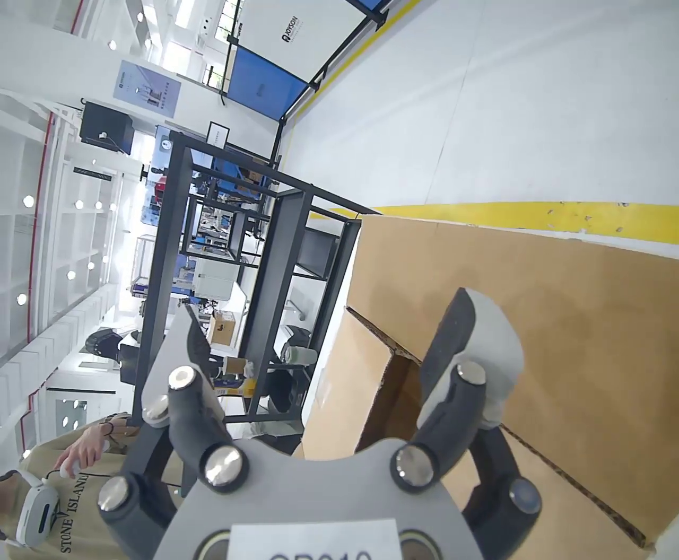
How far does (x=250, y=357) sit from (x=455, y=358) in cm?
97.2

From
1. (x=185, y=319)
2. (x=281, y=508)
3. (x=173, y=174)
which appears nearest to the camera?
(x=281, y=508)

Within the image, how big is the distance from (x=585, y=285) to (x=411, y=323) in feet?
0.43

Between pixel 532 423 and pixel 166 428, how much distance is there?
18.2 cm

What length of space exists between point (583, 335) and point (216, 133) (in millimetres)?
3502

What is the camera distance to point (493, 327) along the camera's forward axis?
0.261 ft

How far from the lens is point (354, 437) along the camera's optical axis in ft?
0.91

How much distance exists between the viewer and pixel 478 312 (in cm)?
8.3

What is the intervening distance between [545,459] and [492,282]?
0.10m

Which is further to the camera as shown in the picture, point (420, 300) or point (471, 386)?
point (420, 300)

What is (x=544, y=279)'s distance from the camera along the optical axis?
137 millimetres

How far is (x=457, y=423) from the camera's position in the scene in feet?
0.20

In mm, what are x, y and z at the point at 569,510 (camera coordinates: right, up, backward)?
(126, -126, -116)

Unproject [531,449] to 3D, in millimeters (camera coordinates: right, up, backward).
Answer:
(117, -104, -139)

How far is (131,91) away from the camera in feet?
8.75

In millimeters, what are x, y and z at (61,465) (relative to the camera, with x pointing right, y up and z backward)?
(-777, -562, -652)

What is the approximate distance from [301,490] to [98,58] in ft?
13.64

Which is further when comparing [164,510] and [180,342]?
[180,342]

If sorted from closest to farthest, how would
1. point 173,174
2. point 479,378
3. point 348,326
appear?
point 479,378 → point 348,326 → point 173,174

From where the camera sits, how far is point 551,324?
13.3 centimetres

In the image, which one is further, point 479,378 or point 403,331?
point 403,331

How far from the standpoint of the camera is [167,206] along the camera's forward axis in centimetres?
59.7

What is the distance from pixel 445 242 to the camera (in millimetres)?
201
